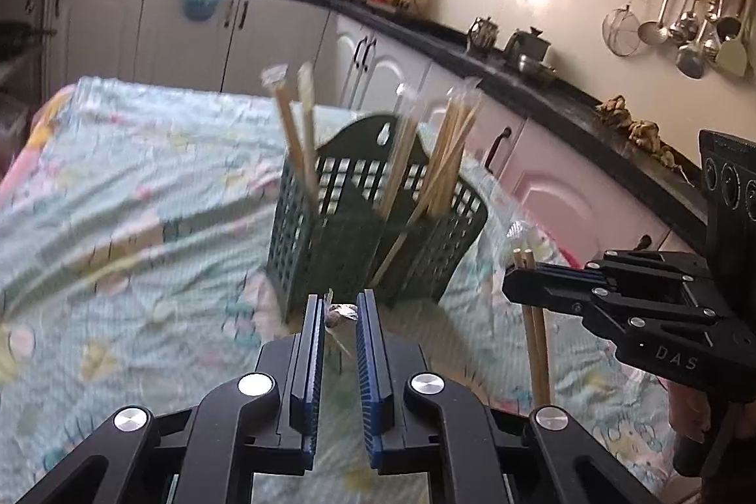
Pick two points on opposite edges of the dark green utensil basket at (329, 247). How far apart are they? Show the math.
True size ≈ 17.0 cm
Opposite edges: (362, 118), (384, 302)
Size in pixels = √((384 − 362)² + (302 − 118)²) = 185 px
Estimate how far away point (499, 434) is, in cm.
6.5
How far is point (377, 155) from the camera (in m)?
0.354
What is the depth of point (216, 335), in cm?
29.5
